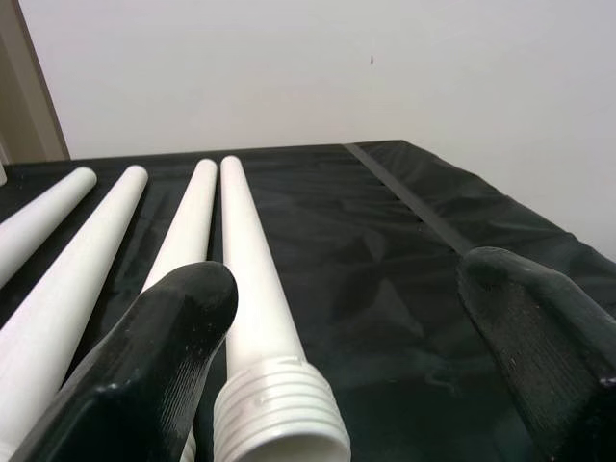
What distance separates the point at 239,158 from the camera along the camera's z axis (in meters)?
0.534

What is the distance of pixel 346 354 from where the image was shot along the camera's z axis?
0.212 m

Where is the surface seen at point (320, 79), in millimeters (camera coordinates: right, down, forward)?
(14, -239, 622)

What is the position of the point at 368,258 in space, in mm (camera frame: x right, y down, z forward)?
(44, 22, 302)

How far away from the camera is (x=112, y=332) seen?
0.214ft

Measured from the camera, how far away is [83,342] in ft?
0.688

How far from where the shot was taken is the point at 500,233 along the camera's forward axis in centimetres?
34.1

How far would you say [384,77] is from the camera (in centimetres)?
63.6

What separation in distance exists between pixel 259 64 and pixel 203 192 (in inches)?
12.92

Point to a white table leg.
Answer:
(252, 290)

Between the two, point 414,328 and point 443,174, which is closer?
point 414,328

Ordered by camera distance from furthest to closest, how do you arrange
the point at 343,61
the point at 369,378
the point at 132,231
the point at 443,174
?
the point at 343,61 > the point at 443,174 > the point at 132,231 > the point at 369,378

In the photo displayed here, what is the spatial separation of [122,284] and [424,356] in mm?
195

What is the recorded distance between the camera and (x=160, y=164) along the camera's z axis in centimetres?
50.7

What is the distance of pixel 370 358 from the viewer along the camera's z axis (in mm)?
210

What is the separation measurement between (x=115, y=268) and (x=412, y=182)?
1.037 feet

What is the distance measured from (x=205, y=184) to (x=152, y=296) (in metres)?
0.319

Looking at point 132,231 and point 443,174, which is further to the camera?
point 443,174
